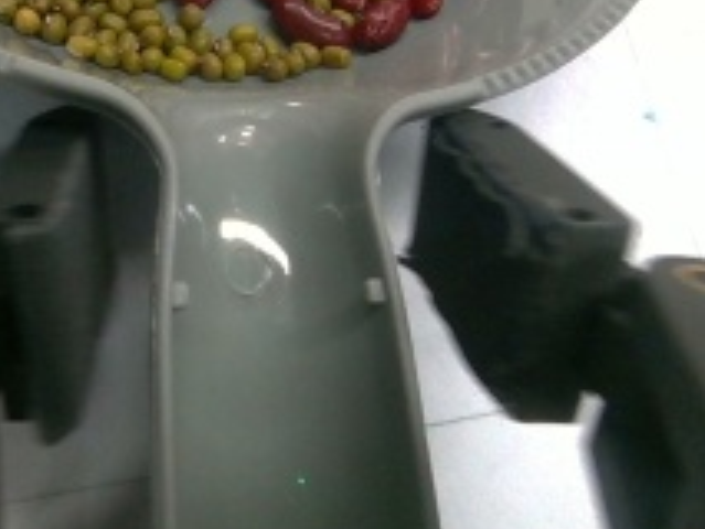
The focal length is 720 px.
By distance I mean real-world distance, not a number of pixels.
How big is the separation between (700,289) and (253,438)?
0.05m

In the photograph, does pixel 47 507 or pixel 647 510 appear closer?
pixel 647 510

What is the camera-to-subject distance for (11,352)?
0.07m

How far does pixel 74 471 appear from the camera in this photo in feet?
0.32

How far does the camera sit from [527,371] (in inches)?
3.09

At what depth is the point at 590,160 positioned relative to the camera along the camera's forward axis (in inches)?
5.66

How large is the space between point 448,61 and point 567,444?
6.6cm

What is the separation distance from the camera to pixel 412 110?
0.314 feet

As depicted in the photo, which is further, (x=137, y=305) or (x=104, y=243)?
(x=137, y=305)

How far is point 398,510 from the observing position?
0.256 feet

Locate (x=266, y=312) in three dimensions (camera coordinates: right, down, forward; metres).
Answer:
(-0.010, 0.006, 0.085)

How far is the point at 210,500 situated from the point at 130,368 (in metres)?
0.03

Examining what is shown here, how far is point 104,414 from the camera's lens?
10.1 centimetres

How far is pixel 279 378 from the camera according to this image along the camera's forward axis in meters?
0.08

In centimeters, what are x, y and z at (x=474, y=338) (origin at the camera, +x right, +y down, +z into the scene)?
(1.3, 0.8, 8.6)

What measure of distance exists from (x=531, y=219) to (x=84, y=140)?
5.0cm

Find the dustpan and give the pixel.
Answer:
(276, 81)

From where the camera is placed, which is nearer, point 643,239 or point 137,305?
point 137,305
